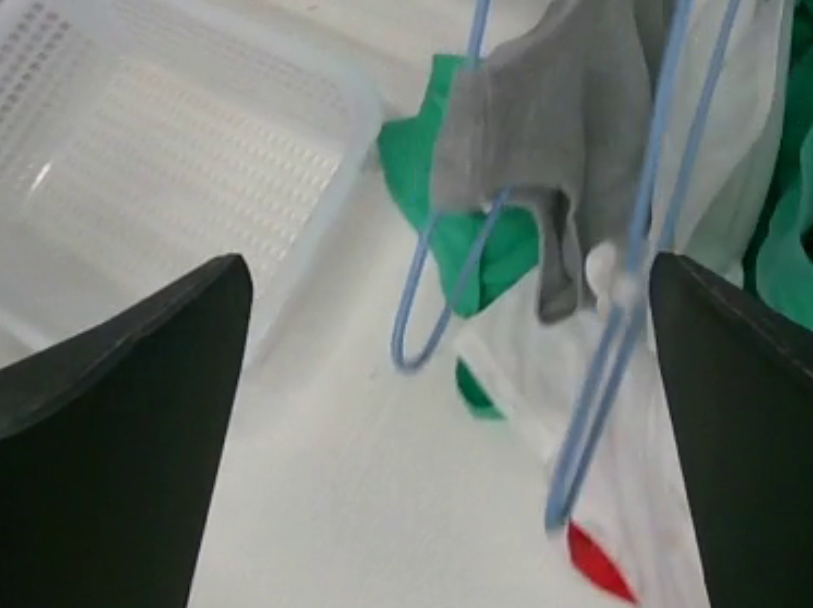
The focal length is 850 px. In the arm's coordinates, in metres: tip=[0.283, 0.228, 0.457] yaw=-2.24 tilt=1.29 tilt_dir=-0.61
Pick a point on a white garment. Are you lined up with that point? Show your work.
White garment: at (530, 365)
Where the gripper would land, going straight down: (592, 465)
Offset right in the image: about -0.036 m
Offset up in the image: about 0.063 m
Image right, in the arm's axes = (cos(yaw), sin(yaw)) = (cos(-2.24), sin(-2.24)) = (-0.620, -0.784)
Image up, in the arm's axes = (-sin(yaw), cos(yaw)) = (0.784, -0.620)
Move = offset right * image right + offset up * image up = -0.036 * (-0.620, -0.784) + 0.063 * (0.784, -0.620) = (0.072, -0.011) m
New position = tip + move = (0.283, 0.228) + (0.072, -0.011) = (0.355, 0.217) m
Distance to move = sqrt(0.072^2 + (-0.011)^2) = 0.073 m
Lined up (within 0.02 m)? 0.073 >= 0.02, so no
